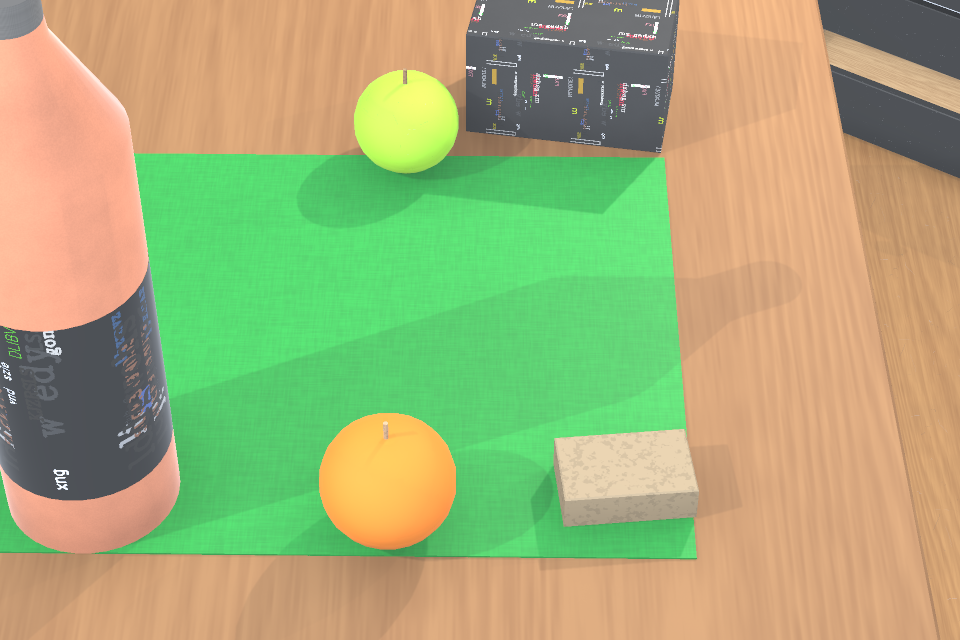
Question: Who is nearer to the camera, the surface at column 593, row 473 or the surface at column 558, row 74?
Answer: the surface at column 593, row 473

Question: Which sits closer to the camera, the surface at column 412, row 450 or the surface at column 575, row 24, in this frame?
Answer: the surface at column 412, row 450

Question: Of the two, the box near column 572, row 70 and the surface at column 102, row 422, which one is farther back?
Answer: the box near column 572, row 70

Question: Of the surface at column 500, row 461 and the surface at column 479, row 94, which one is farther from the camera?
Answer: the surface at column 479, row 94

